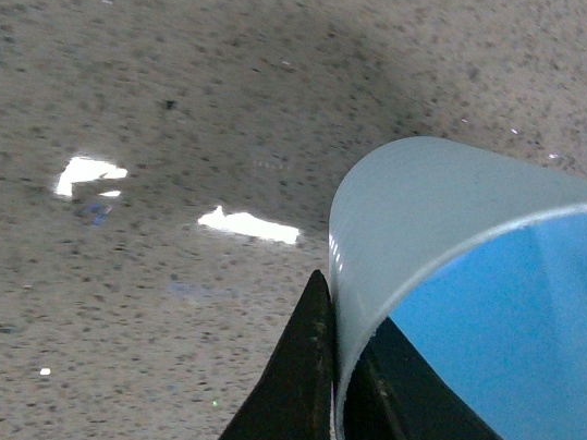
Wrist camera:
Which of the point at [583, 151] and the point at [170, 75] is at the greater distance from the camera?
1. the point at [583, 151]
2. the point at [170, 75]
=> 1
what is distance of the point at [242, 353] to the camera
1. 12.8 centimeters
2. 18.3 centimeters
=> 2
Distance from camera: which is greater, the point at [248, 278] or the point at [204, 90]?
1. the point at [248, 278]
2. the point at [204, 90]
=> 1
